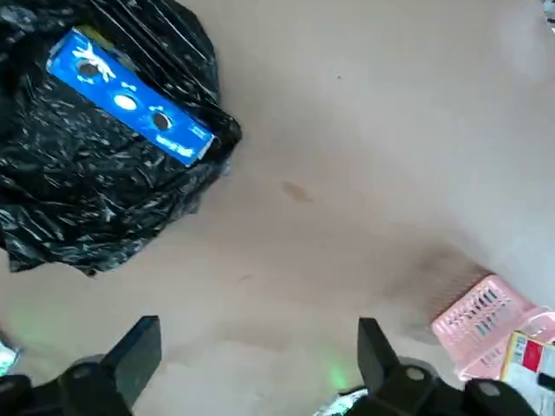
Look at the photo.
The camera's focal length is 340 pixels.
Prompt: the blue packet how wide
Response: 50 mm

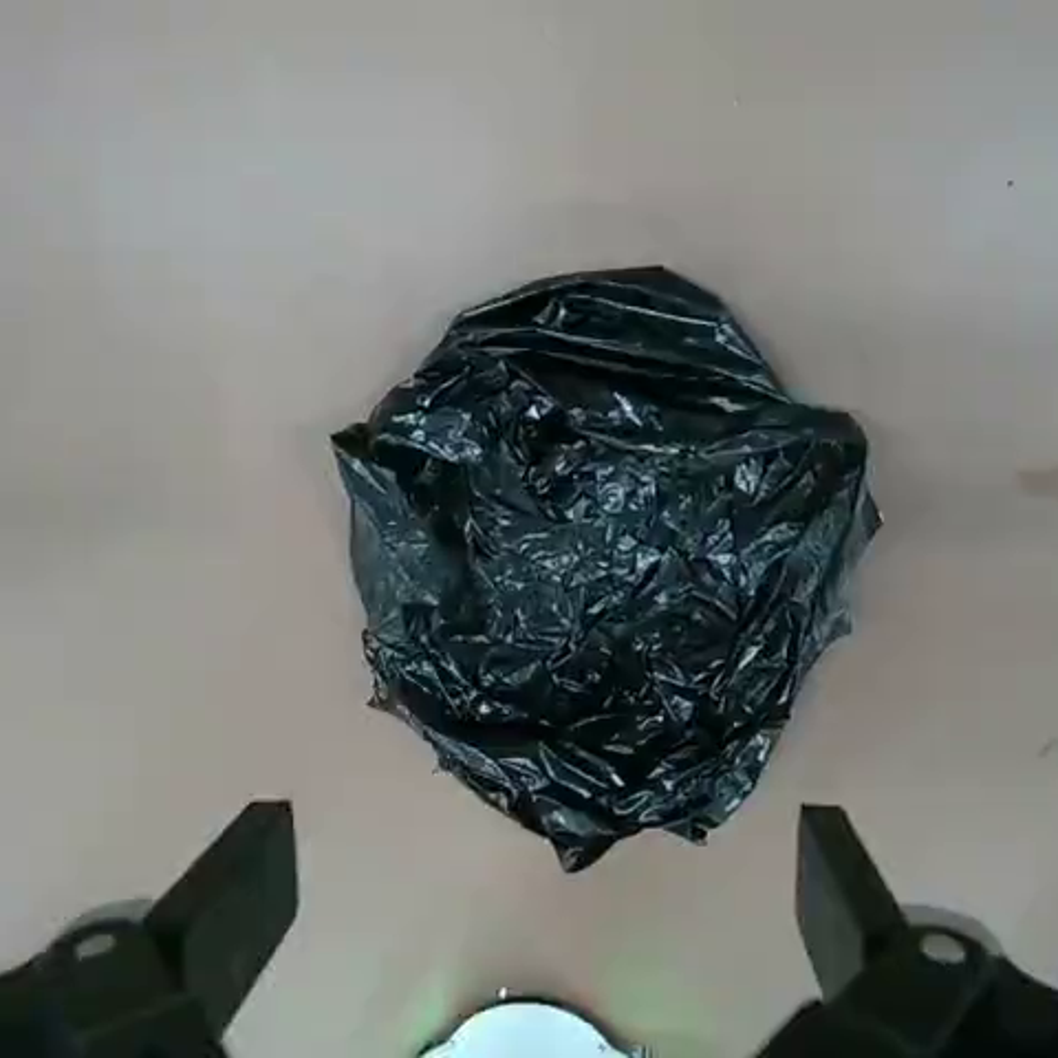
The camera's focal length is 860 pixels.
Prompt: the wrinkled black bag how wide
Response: 322 mm

